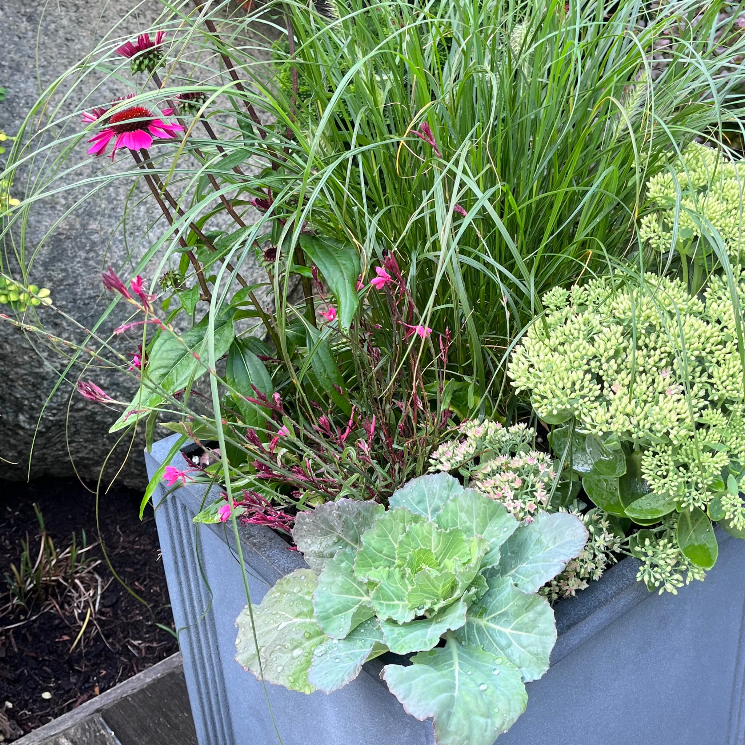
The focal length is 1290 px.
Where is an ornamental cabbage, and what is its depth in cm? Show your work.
Position in the image: (419, 606)
Opposite edges: (237, 618), (542, 597)
Span in the image = √((542 − 237)² + (618 − 597)²) = 306 px
Actual span ≈ 23.9 cm
Depth = focal length × actual span ÷ span in the image = 1290 × 23.9 ÷ 306 = 100.8 cm
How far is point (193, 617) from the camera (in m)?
1.295
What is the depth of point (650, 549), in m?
1.079
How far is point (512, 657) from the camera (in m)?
0.981
